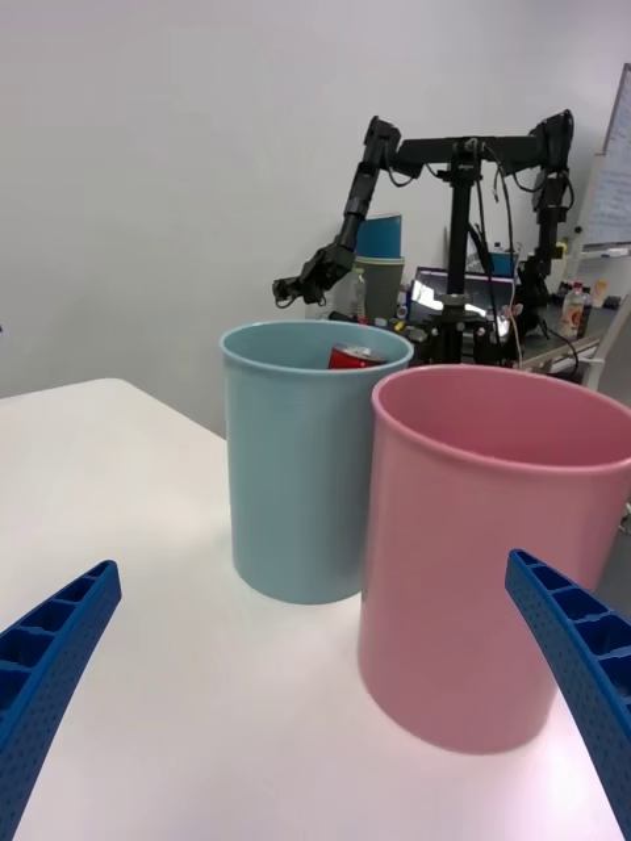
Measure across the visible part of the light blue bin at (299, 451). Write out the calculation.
Actual size ≈ 26.6 cm
Edge pixels: (316, 321), (316, 602)
Apparent size = 602 - 321 = 281 px
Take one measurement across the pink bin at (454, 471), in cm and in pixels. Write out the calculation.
Actual size ≈ 26.4 cm
Edge pixels: (484, 751), (506, 369)
Apparent size = √((506 - 484)² + (751 - 369)²) = 383 px
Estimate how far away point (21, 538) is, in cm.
53.0
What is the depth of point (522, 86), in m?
2.58
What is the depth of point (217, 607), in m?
0.46
